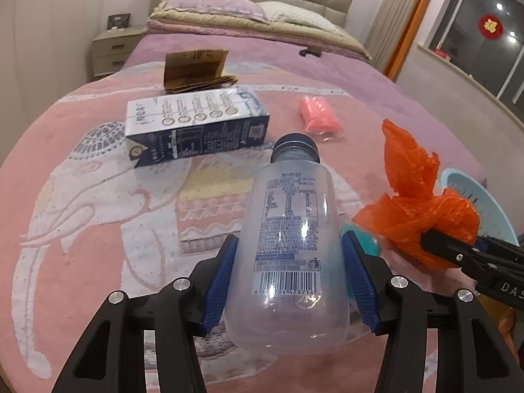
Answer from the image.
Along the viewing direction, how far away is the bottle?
9.6 cm
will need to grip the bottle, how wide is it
4.9 cm
